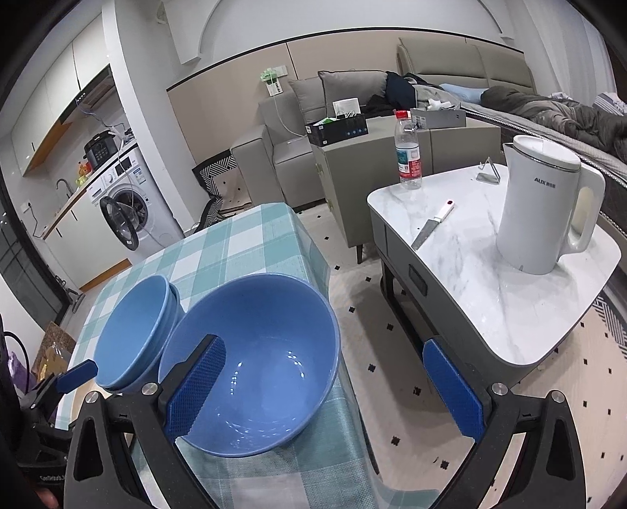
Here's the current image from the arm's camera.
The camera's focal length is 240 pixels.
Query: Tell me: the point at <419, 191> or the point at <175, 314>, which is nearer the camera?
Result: the point at <175, 314>
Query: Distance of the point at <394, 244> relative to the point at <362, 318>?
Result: approx. 0.340 meters
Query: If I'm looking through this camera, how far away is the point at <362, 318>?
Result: approx. 0.787 meters
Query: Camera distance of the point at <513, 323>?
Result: approx. 0.262 meters
